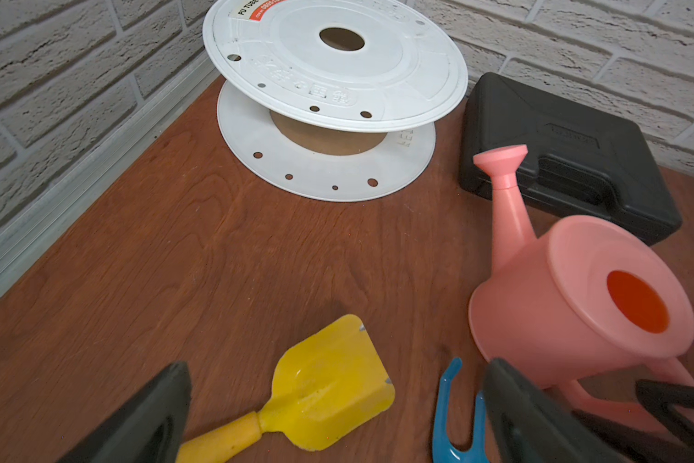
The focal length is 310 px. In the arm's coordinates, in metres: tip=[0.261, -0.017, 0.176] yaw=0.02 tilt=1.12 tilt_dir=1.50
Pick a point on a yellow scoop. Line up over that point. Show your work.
Yellow scoop: pixel (331, 383)
Going straight down, the gripper lands at: (296, 412)
Offset right in the image ≈ 0.024 m
Offset up in the image ≈ 0.017 m
Image right, in the arm's axes = (cos(yaw), sin(yaw)) = (cos(0.02), sin(0.02)) = (1.000, 0.020)
Image up, in the arm's axes = (-sin(yaw), cos(yaw)) = (-0.020, 1.000)
Move = offset right · image right + offset up · image up = 0.024 · (1.000, 0.020) + 0.017 · (-0.020, 1.000) = (0.024, 0.017) m
Target = tip + move = (0.261, -0.017) + (0.024, 0.017) = (0.285, 0.000) m
Length of the move = √(0.024² + 0.017²) = 0.029 m
Already lined up (within 0.02 m)? 0.029 ≥ 0.02, so no
